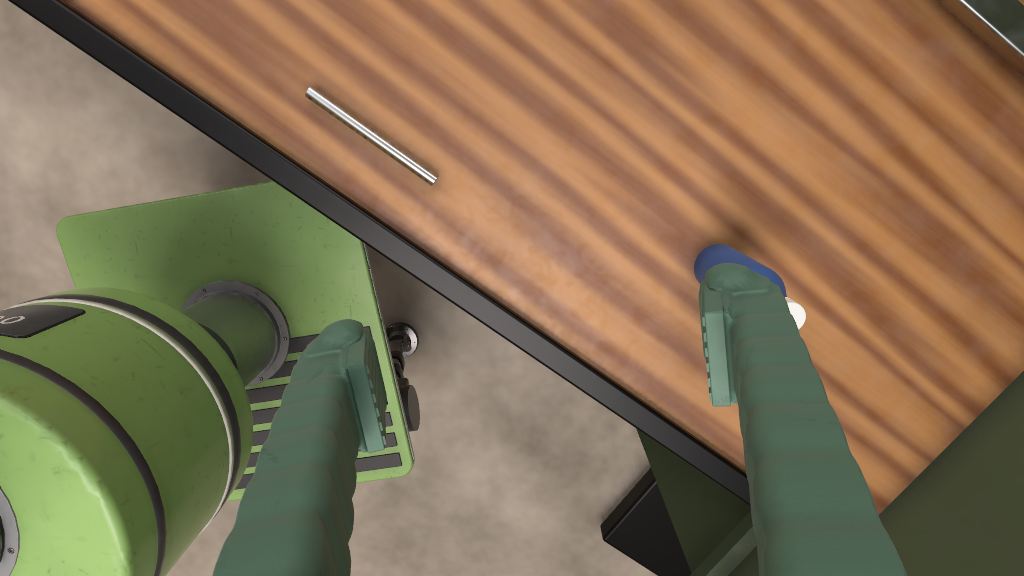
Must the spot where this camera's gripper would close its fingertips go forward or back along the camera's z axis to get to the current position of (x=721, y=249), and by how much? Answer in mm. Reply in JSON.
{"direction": "forward", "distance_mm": 502}

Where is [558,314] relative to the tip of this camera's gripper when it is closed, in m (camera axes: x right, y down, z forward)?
(0.051, 0.013, 0.564)

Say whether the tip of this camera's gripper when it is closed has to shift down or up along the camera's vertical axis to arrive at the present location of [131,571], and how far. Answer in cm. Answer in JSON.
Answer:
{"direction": "down", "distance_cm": 22.7}

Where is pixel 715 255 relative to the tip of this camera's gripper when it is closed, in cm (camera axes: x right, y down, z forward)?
(23.2, -6.0, 49.2)

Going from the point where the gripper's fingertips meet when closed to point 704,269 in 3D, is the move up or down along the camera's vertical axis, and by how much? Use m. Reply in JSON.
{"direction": "up", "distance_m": 0.043}

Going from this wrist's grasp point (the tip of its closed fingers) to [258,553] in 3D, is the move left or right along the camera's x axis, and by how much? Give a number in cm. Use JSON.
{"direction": "left", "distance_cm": 5.5}

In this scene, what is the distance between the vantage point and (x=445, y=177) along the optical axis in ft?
2.474

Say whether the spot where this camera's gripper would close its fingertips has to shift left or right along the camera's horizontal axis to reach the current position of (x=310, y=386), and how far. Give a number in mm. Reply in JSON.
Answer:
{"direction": "left", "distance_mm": 71}

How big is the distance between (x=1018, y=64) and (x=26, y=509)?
3.603 ft

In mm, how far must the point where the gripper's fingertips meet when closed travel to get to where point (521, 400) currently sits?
1470

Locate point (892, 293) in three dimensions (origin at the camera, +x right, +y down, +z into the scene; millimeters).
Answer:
(488, 7, 782)

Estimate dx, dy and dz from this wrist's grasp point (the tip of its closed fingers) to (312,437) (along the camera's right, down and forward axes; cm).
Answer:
(-5.9, 1.6, -8.2)

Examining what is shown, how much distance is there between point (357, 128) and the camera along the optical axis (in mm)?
726

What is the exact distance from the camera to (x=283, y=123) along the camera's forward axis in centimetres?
74.1

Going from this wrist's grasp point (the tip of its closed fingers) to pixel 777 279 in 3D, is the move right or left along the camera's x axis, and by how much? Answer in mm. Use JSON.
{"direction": "right", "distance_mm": 261}

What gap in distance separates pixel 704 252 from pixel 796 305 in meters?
0.206

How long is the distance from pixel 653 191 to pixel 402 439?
67.2cm

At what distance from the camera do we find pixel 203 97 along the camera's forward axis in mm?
728

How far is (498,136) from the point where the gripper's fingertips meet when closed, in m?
0.549

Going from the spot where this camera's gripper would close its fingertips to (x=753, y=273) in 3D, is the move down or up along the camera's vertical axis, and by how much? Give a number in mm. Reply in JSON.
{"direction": "up", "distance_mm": 26}
